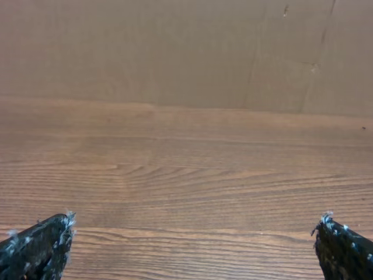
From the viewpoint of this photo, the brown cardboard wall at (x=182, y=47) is 55.1 centimeters away.
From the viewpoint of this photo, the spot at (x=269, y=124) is 55.8 centimeters away.
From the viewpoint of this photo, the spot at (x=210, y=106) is 62.1 centimeters away.
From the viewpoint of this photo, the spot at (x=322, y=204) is 34.7 centimeters away.
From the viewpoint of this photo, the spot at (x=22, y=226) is 29.4 centimeters away.
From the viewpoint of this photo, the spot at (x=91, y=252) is 26.9 centimeters away.
